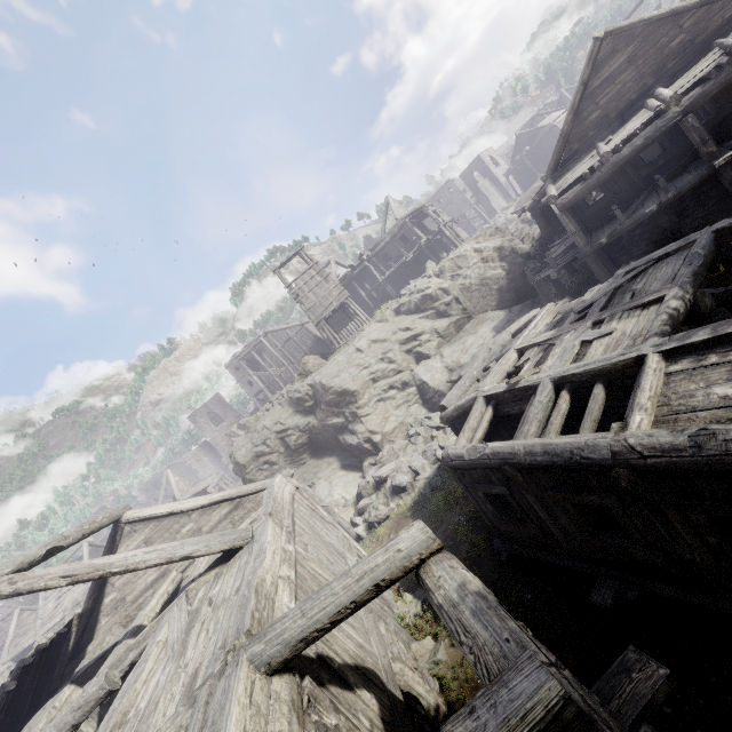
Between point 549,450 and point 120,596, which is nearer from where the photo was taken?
point 549,450

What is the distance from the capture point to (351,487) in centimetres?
1858

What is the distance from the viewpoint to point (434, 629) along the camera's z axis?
9.43m

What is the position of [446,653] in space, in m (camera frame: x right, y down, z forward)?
(1.90, 6.79, 8.64)

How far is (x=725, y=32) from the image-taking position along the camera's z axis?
41.9ft

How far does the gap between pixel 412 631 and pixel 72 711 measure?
726 centimetres

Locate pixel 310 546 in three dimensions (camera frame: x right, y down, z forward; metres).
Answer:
(-1.34, 4.34, 8.81)

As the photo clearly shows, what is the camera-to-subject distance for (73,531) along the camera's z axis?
32.7 ft

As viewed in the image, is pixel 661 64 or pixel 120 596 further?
pixel 661 64

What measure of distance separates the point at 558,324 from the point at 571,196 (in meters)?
7.88

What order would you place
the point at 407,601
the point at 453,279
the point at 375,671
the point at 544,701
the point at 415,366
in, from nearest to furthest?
the point at 544,701 → the point at 375,671 → the point at 407,601 → the point at 415,366 → the point at 453,279

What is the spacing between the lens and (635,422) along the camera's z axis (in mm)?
5613

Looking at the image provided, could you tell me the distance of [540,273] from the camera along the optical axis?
60.4 ft

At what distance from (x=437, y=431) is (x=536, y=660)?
1536 cm

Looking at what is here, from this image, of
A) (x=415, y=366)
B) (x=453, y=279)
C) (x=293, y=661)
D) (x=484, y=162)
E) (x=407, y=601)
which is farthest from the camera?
(x=484, y=162)

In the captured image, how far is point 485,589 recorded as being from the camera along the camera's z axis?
12.1ft

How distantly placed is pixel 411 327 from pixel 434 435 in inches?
297

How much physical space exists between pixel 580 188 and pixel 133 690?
19702mm

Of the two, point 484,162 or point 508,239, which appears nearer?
point 508,239

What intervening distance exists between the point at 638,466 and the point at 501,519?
4540mm

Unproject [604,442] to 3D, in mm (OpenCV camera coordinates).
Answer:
(3576, 1141, 5488)

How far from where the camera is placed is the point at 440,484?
14586mm

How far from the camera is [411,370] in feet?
70.1
